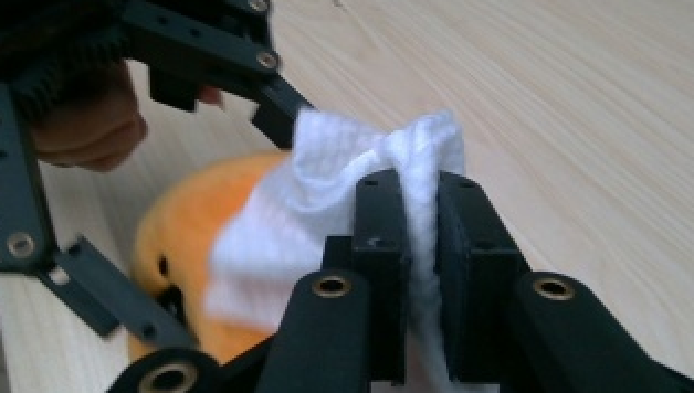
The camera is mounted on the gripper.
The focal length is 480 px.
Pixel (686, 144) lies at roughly 11 in from the camera.
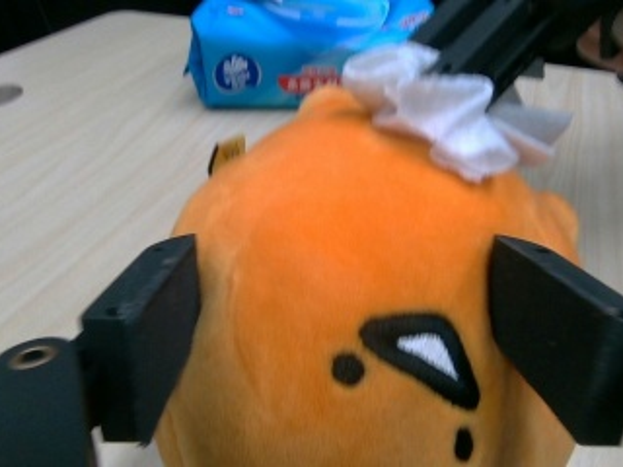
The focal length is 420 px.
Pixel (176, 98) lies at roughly 14 in from the camera.
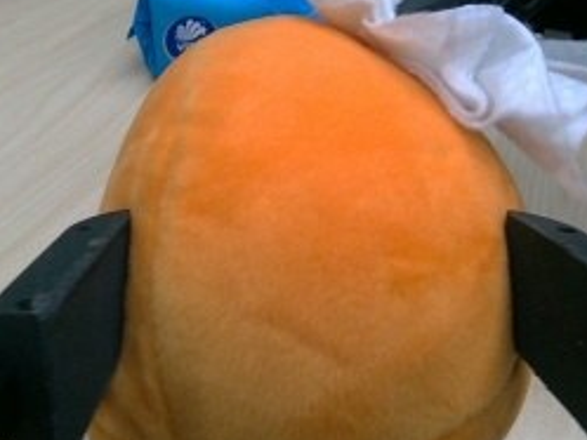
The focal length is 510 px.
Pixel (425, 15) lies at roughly 4 in from the camera.
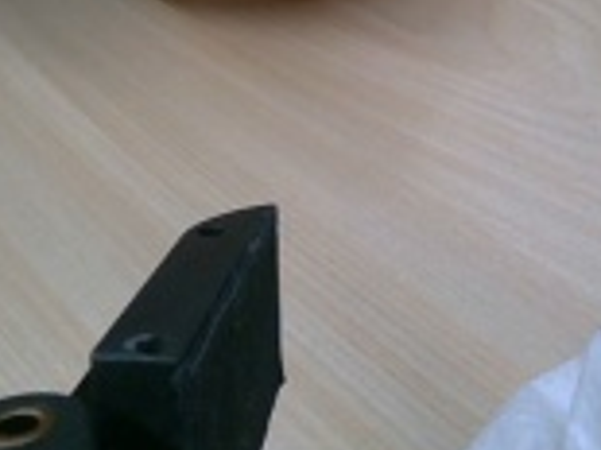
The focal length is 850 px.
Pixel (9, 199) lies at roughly 10 in from the camera.
